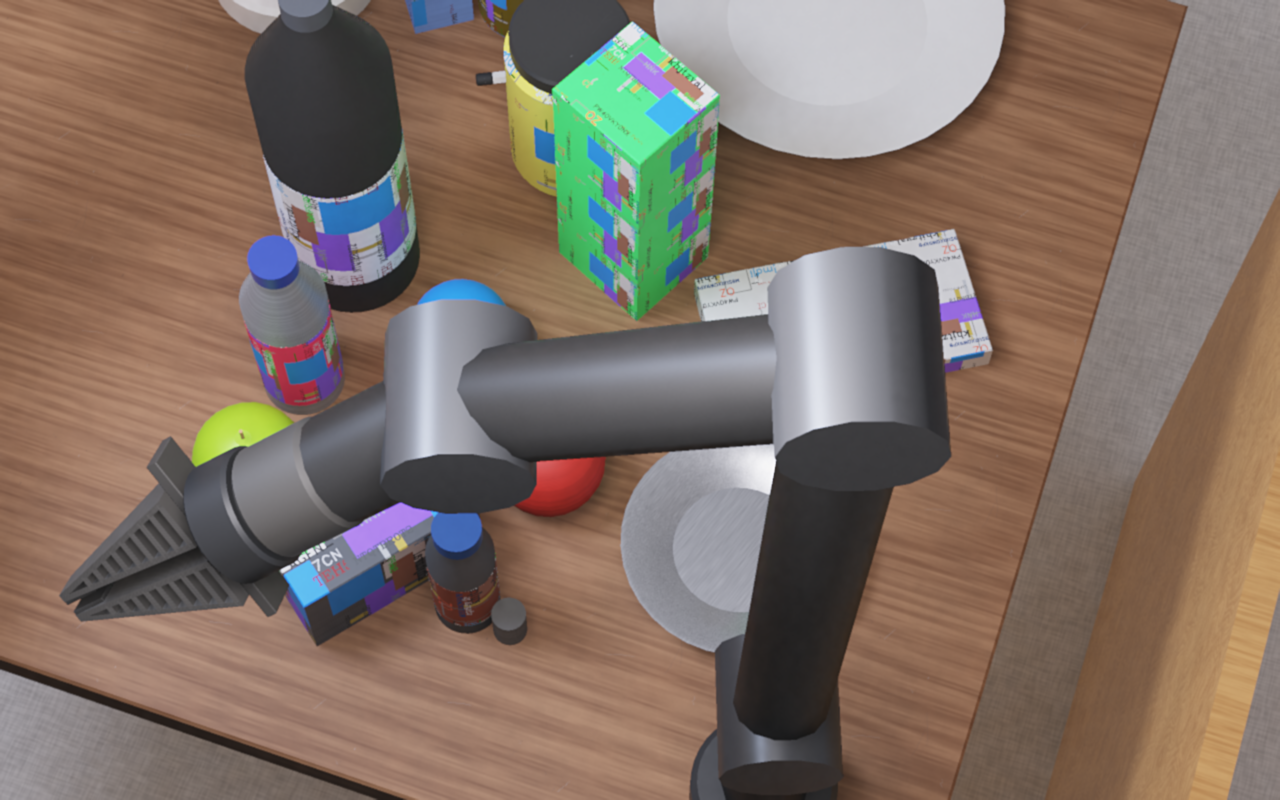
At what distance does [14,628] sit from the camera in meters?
1.559

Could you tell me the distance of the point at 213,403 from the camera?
1.627m

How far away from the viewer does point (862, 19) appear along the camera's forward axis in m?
1.754

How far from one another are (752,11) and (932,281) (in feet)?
2.716

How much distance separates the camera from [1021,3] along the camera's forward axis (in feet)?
5.794

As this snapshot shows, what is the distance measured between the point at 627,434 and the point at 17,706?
4.988ft

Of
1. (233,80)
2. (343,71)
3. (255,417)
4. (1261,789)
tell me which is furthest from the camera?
(1261,789)

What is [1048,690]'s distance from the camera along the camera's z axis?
7.866 ft

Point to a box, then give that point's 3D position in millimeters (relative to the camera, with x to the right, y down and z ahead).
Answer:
(634, 169), at (-3, -139, 1477)

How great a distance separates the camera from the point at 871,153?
168.8cm

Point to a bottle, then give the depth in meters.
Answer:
[462,572], 1.472 meters

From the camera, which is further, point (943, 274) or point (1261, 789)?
point (1261, 789)

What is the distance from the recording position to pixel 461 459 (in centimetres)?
105.1

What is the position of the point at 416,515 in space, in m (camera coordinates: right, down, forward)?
(-0.138, 0.071, 1.515)

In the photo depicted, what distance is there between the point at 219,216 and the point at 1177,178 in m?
1.295

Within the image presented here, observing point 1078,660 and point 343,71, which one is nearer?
point 343,71

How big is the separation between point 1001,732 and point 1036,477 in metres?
0.820

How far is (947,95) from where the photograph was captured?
171.4 cm

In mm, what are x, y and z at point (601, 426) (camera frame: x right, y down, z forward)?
(-16, 11, 1015)
